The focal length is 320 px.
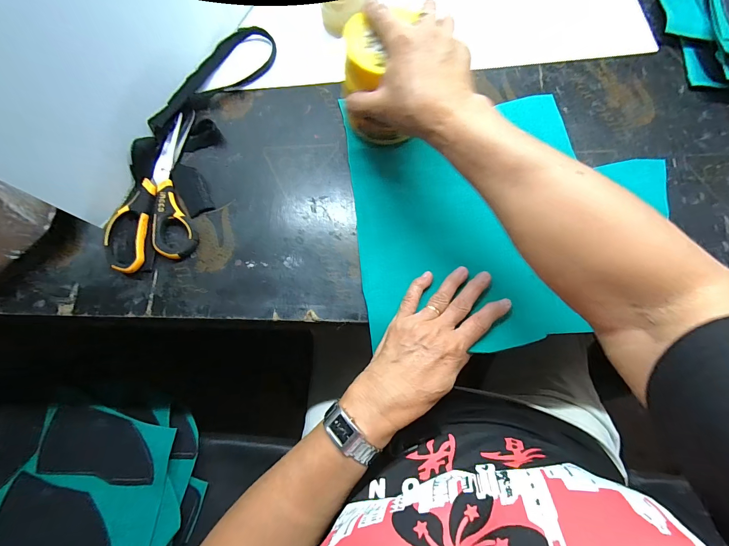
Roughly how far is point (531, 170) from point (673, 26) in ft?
1.409

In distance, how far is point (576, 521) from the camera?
165 mm

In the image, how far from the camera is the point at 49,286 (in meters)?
0.339

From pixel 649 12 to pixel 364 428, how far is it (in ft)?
2.084

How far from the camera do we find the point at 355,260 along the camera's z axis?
352 mm

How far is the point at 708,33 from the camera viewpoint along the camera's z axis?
398 mm

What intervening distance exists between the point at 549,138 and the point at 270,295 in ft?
1.232

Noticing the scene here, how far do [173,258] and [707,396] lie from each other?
1.378ft

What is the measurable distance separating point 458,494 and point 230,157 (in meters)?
0.394

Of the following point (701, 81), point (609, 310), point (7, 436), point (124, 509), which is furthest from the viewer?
point (7, 436)

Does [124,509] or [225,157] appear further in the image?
[124,509]

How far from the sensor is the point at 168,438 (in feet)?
1.593

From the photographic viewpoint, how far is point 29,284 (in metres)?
0.342

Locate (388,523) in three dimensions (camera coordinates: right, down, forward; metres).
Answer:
(0.015, 0.157, 0.202)

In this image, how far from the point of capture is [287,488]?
0.262m

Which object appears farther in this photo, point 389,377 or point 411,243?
point 411,243

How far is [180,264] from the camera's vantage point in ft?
1.136

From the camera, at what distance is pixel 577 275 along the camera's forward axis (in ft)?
0.732

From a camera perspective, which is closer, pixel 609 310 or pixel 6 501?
pixel 609 310

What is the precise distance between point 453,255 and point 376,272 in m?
0.085

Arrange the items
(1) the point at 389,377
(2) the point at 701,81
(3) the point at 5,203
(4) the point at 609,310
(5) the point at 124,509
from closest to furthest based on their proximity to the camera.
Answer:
(4) the point at 609,310, (1) the point at 389,377, (3) the point at 5,203, (2) the point at 701,81, (5) the point at 124,509

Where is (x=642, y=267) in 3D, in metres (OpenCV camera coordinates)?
(0.173, -0.003, 0.202)

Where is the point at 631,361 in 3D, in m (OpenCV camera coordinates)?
(0.175, 0.058, 0.211)
